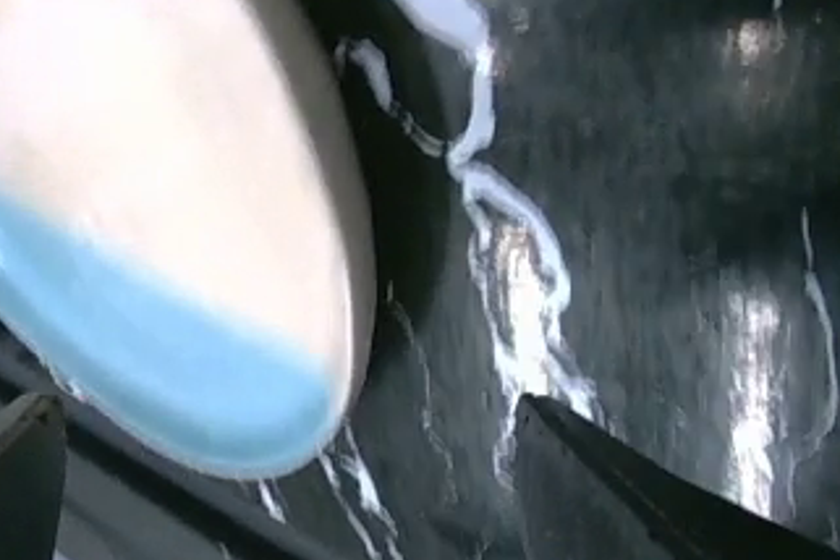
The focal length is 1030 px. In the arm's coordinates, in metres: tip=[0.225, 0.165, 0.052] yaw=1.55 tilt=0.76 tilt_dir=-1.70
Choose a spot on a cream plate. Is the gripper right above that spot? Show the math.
Cream plate: pixel (87, 79)
Going straight down, the gripper lands at: (476, 252)
Gap right in the picture ≈ -0.094 m
Gap up in the picture ≈ -0.005 m (as if seen from straight overhead; perspective puts the point's pixel above the landing spot)
Picture right, in the arm's axes = (cos(yaw), sin(yaw)) = (cos(1.55), sin(1.55)) = (0.021, 1.000)
Picture up, in the arm's axes = (-sin(yaw), cos(yaw)) = (-1.000, 0.021)
Move = gap right × picture right + gap up × picture up = -0.094 × (0.021, 1.000) + (-0.005) × (-1.000, 0.021) = (0.003, -0.094) m
Goal = tip + move = (0.225, 0.165) + (0.003, -0.094) = (0.228, 0.071) m
Length of the move = √(0.003² + (-0.094)²) = 0.094 m
Lined up (within 0.02 m)? 0.094 ≥ 0.02, so no
